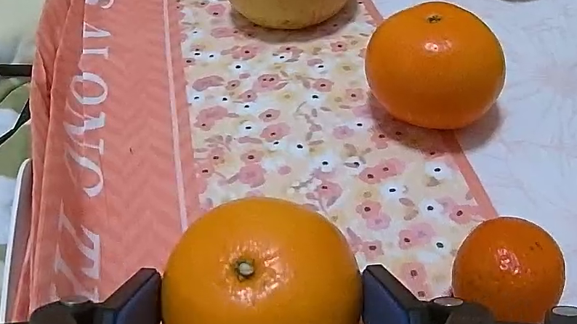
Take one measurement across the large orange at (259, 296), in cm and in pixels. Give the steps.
Physical size ~ 5.3 cm
Opposite edges: (161, 296), (360, 296)
Apparent size = 360 - 161 = 199 px
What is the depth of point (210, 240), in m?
0.14
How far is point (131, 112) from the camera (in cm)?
25.6
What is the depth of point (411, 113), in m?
0.21
